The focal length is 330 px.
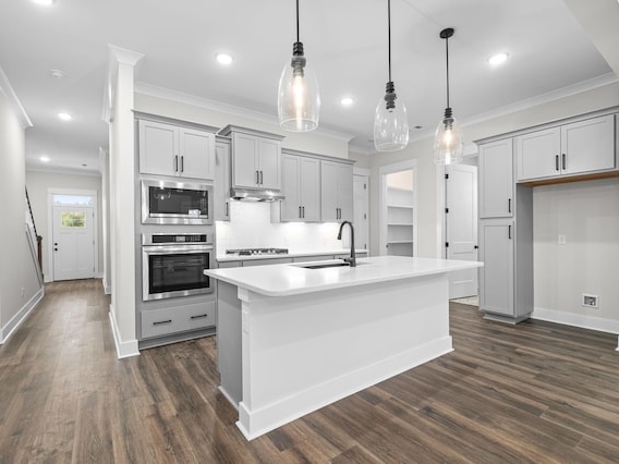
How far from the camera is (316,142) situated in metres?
5.74

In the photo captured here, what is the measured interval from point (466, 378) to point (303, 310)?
1.57 metres

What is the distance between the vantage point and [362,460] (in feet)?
5.72

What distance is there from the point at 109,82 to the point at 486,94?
4661 mm

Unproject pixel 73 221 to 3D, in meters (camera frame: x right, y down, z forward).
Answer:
(-6.39, -0.28, 8.59)

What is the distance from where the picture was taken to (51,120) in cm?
498

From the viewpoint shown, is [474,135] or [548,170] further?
[474,135]

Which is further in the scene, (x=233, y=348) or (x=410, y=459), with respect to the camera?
(x=233, y=348)

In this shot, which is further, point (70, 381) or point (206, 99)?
point (206, 99)

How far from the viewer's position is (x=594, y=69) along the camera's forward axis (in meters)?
3.70

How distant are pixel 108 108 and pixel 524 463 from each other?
547cm

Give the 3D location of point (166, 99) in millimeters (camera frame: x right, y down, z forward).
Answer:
(-1816, -1672, 4054)

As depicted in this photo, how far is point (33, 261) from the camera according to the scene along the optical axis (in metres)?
5.42

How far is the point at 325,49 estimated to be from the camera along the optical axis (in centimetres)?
323

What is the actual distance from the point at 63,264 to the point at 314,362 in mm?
8943

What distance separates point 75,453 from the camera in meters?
1.74

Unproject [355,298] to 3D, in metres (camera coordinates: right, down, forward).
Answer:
(0.35, 0.51, 2.50)

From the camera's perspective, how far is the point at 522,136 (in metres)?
4.14

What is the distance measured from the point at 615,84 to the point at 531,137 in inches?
38.8

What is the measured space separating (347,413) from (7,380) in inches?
109

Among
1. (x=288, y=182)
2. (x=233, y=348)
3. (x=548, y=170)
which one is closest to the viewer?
(x=233, y=348)

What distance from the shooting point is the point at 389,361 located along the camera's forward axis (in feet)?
8.98

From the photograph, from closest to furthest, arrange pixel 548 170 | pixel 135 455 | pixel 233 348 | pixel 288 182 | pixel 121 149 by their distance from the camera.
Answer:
pixel 135 455, pixel 233 348, pixel 121 149, pixel 548 170, pixel 288 182
